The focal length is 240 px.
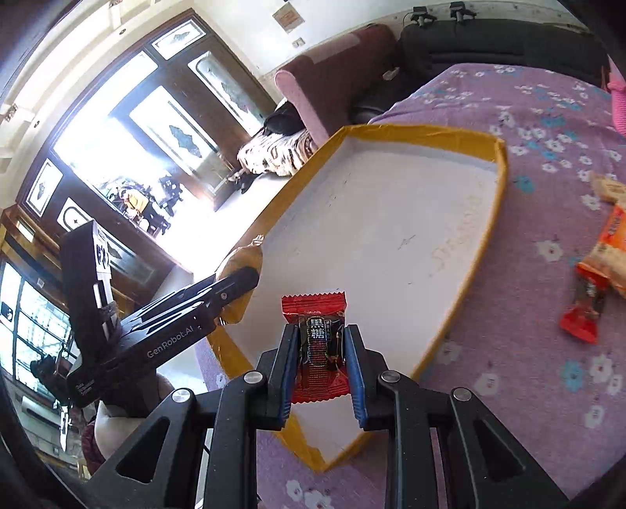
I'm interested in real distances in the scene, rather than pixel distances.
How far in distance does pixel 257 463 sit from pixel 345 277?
0.631 feet

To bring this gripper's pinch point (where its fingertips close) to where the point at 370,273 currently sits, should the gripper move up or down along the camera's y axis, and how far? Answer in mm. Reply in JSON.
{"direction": "up", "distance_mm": 33}

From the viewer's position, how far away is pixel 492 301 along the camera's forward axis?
0.143 metres

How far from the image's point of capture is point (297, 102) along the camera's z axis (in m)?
1.088

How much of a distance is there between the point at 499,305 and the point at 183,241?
127.42 inches

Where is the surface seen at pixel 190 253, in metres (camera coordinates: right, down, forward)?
(-1.493, -0.185, 2.503)

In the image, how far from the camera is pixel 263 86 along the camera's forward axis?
2501mm

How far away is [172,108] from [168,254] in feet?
5.715

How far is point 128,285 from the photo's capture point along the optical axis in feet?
7.131

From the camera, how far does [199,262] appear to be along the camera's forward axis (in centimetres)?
221.2

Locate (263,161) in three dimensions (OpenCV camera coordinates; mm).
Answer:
(-530, -1013, 2067)

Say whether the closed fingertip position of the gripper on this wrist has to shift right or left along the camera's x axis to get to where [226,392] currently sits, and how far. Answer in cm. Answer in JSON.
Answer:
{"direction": "left", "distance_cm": 3.1}

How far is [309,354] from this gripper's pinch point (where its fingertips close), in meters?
0.019

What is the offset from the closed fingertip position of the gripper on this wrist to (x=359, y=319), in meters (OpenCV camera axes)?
(0.031, 0.004, 0.060)

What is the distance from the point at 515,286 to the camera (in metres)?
0.137

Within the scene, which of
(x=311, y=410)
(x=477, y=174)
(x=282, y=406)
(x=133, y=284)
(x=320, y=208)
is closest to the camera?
(x=282, y=406)

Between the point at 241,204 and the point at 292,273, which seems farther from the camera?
the point at 241,204

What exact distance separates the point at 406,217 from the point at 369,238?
0.042 m

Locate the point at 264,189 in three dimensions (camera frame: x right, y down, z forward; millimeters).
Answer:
(-561, -818, 2319)

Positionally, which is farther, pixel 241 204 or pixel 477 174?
pixel 241 204

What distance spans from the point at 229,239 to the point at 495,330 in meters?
2.227

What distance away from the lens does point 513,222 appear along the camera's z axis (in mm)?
159

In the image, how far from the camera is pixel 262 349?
0.717 feet

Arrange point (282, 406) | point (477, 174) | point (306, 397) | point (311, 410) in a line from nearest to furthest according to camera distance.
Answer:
point (282, 406)
point (306, 397)
point (311, 410)
point (477, 174)

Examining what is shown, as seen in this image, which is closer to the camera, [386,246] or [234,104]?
[386,246]

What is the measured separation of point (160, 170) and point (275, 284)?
9.461ft

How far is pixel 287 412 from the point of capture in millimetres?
70
